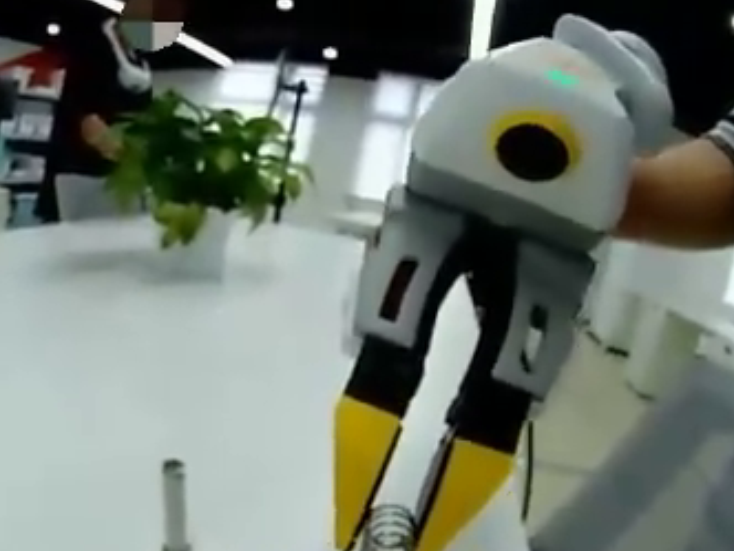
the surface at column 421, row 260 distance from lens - 16.5 centimetres.
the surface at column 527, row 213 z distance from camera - 15.7 centimetres.
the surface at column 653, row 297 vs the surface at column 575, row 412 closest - The surface at column 575, row 412.
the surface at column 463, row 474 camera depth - 13.2 centimetres.
